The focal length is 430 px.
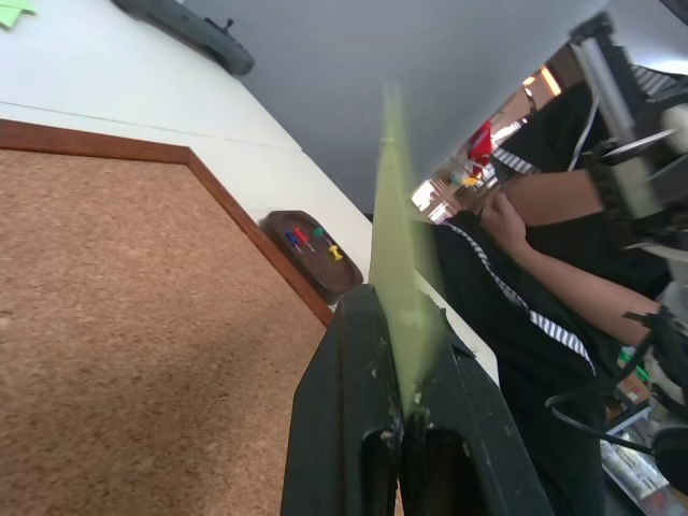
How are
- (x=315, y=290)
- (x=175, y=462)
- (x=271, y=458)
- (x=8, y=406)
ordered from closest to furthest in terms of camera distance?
1. (x=8, y=406)
2. (x=175, y=462)
3. (x=271, y=458)
4. (x=315, y=290)

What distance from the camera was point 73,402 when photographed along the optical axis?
0.128 m

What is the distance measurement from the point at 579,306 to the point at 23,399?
2.818ft

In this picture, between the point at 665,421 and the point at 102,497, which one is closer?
the point at 102,497

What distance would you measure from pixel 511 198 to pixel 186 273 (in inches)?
30.01

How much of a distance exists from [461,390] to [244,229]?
239mm

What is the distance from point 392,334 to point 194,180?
24.9 centimetres

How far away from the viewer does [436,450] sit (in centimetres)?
5.8

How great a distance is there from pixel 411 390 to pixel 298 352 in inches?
6.77

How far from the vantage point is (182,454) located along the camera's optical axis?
141mm

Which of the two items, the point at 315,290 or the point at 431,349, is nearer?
the point at 431,349

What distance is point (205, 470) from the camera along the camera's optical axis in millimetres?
143

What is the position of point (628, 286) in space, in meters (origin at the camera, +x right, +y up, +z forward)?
(0.530, -0.046, 0.777)

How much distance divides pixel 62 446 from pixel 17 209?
0.100m

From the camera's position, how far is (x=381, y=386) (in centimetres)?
6.2

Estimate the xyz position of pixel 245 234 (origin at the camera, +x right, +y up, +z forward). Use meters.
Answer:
(-0.066, 0.018, 0.281)

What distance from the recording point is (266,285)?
25.5cm

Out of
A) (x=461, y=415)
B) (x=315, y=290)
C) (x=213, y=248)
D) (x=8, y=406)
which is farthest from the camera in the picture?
(x=315, y=290)

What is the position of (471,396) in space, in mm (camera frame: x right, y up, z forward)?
(19, -21, 64)

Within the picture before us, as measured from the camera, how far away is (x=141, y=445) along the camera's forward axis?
13.3 cm

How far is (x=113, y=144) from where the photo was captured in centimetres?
24.3

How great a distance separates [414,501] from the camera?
0.203ft

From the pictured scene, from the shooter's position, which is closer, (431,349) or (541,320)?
(431,349)
